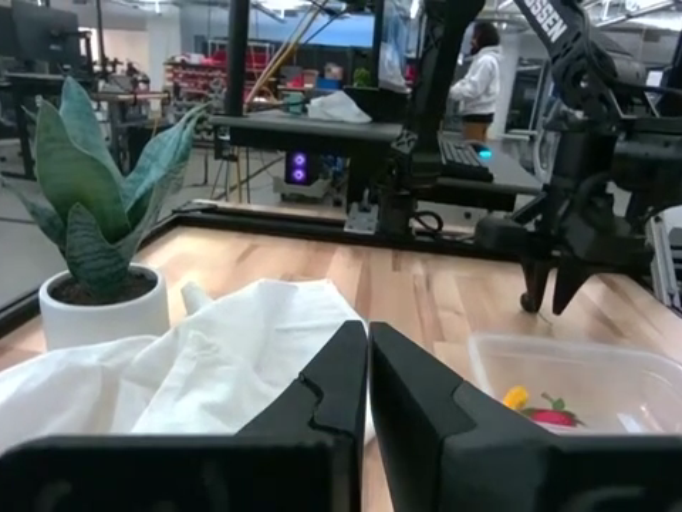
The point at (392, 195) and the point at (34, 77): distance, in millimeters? roughly 3683 mm
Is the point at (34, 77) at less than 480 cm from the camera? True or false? true
